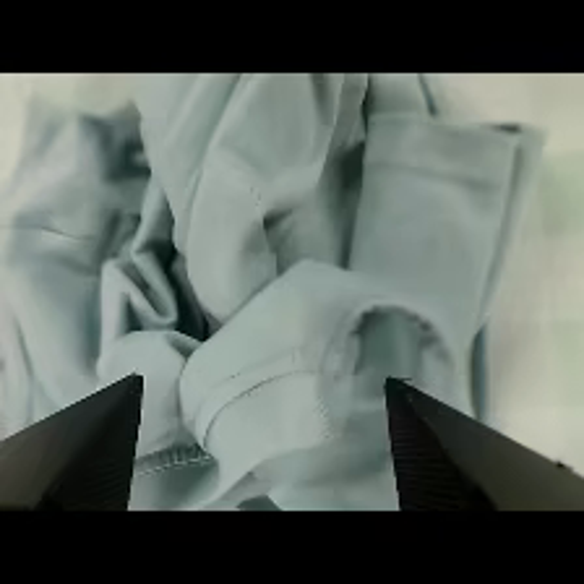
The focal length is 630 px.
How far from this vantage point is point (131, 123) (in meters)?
0.29

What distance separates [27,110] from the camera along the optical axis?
0.984 ft

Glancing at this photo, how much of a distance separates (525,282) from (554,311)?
0.02 m

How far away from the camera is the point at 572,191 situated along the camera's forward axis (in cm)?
28.4

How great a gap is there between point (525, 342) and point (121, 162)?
0.20 metres

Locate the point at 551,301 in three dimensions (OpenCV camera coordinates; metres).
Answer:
(0.126, -0.001, 0.283)

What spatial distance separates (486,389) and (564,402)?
1.37 inches

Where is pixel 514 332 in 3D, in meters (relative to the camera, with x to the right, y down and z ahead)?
(0.110, 0.014, 0.284)

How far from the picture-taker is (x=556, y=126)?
28.4 centimetres

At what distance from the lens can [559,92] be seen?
11.14 inches

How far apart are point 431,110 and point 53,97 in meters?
0.18

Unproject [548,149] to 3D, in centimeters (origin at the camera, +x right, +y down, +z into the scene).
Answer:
(12.6, -7.0, 28.5)

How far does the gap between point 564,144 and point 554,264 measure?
2.17 inches

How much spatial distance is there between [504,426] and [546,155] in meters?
0.12

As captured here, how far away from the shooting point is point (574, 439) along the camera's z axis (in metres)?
0.28

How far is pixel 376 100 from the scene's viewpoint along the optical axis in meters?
0.27

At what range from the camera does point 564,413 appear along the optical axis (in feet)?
0.92

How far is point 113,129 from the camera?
0.29 metres
